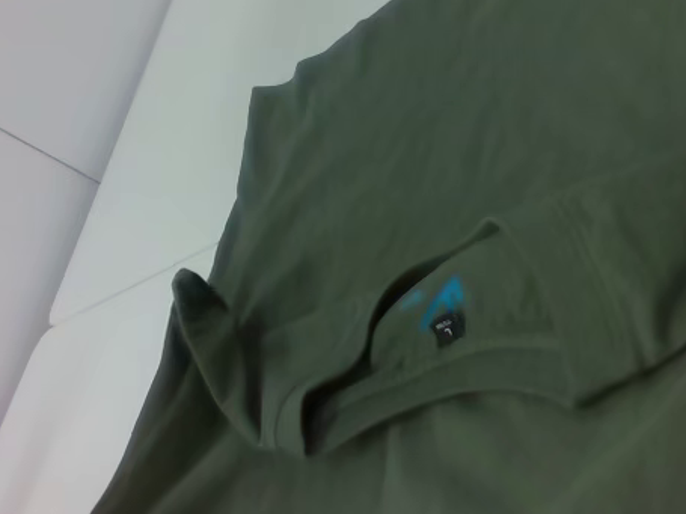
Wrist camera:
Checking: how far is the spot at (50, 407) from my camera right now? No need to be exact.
~817 mm.
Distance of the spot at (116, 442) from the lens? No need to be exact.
~667 mm.
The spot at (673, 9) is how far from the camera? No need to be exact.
~385 mm.
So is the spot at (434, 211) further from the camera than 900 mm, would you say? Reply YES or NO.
NO.
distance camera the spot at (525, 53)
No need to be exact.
~451 mm.
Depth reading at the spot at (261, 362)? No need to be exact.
~497 mm.
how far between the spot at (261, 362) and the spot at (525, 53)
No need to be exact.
~213 mm.
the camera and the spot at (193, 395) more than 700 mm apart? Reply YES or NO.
NO.
